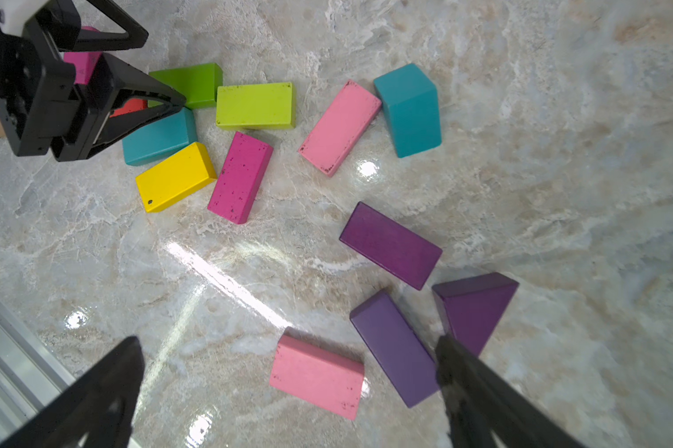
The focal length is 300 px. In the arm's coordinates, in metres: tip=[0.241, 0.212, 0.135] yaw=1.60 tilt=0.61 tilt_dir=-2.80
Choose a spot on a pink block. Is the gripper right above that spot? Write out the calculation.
Pink block: at (318, 375)
Spot straight below the gripper: (332, 276)
Error right in the image ≈ -0.008 m
Error up in the image ≈ -0.058 m
Image right, in the arm's axes = (cos(yaw), sin(yaw)) = (cos(1.60), sin(1.60)) = (-0.029, 1.000)
Image up, in the arm's axes = (-sin(yaw), cos(yaw)) = (-1.000, -0.029)
Move = error right × image right + error up × image up = -0.008 × (-0.029, 1.000) + (-0.058) × (-1.000, -0.029) = (0.058, -0.006) m
Goal = tip + move = (0.241, 0.212) + (0.058, -0.006) = (0.299, 0.206) m
Length of the move = √(0.058² + (-0.006)²) = 0.058 m
Lined up (within 0.02 m)? 0.058 ≥ 0.02, so no
